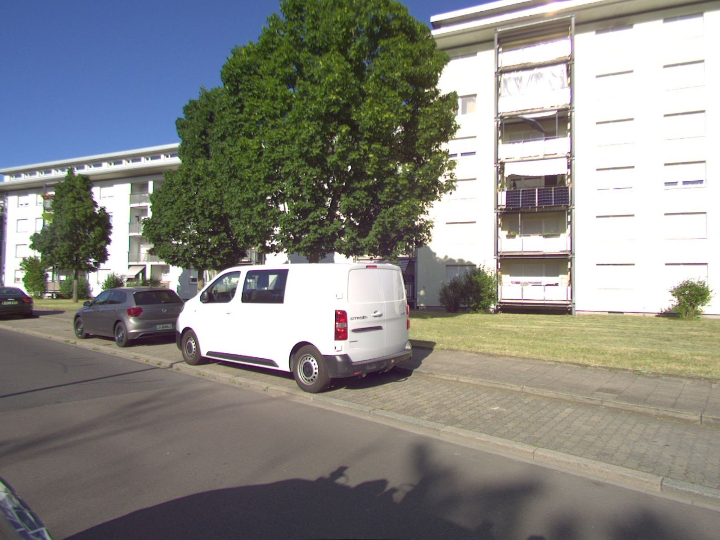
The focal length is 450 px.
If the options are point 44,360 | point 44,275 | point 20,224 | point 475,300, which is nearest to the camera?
point 44,360

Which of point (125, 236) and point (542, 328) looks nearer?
point (542, 328)

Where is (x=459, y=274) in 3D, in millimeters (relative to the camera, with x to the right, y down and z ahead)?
(6581, 277, 29656)

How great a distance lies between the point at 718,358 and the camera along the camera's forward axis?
8.04 m

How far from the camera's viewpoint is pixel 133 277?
1641 inches

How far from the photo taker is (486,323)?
16.2 metres

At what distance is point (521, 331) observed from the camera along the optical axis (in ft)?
44.4

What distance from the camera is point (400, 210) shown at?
1361 centimetres

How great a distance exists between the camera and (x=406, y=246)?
14.6 m

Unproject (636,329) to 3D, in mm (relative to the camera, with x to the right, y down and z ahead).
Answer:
(8676, 1814, 14170)

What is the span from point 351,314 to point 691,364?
5.75 m

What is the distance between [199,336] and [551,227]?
25.0 metres

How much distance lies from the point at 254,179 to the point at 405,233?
5.09 metres

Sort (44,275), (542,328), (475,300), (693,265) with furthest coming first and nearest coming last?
(44,275)
(693,265)
(475,300)
(542,328)

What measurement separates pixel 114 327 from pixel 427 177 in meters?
10.2

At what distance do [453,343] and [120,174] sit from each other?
4209cm

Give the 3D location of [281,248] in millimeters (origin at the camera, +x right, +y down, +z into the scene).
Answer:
(-2609, -695, 14904)

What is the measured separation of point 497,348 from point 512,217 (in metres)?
21.2

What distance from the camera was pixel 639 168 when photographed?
25805mm

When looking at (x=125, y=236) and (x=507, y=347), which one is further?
(x=125, y=236)

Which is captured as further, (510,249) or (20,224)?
(20,224)

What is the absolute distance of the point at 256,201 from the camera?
47.1ft

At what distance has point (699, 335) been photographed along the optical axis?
1256 centimetres
